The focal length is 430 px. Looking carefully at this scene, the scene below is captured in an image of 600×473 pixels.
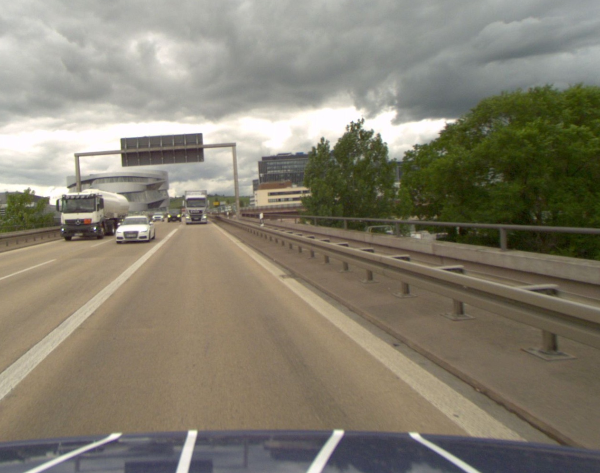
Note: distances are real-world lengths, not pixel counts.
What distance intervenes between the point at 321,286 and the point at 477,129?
1959 inches

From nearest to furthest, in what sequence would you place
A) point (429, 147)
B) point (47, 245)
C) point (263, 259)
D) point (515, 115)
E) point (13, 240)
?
point (263, 259) → point (13, 240) → point (47, 245) → point (515, 115) → point (429, 147)

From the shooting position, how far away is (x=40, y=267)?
42.5 feet

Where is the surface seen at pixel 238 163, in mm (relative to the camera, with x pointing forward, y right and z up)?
(40779, -6191, 6958)

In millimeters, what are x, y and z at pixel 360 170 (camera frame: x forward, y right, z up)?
(39944, 4699, 5786)

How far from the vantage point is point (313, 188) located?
1443 inches

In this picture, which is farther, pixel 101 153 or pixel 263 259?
pixel 101 153

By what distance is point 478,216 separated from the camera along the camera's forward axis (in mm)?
46317

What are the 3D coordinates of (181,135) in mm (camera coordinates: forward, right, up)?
(40030, -11643, 9748)

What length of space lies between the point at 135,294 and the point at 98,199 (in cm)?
1886

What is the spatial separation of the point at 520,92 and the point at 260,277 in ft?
147

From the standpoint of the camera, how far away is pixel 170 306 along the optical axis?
7.39 metres

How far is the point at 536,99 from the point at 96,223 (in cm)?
4090

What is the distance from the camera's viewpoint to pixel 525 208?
43.1 metres

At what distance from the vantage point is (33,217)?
27.9 meters

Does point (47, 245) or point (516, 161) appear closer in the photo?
point (47, 245)

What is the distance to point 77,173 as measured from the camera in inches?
1459

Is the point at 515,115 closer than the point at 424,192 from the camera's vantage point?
Yes

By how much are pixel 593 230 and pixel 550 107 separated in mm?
11112

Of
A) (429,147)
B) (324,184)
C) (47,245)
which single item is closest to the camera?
(47,245)

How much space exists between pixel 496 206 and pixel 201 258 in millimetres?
36052

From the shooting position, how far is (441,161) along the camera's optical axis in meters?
46.8

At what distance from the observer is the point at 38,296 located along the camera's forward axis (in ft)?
27.2
